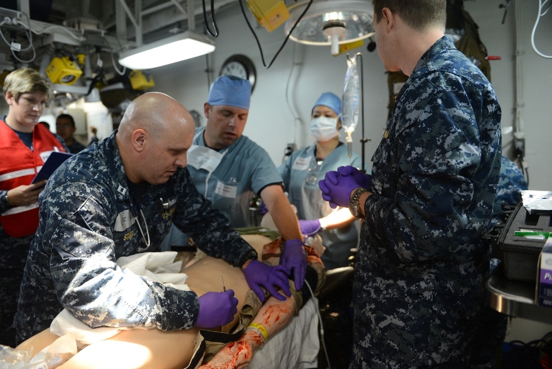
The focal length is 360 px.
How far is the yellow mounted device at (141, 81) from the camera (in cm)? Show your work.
Edges: (129, 80), (154, 80)
Actual size ≈ 35.0 cm
Apparent size = 154 - 129 = 25 px
Distance from the camera = focal length * actual size / apparent size = 360 * 35.0 / 25 = 504.0 cm
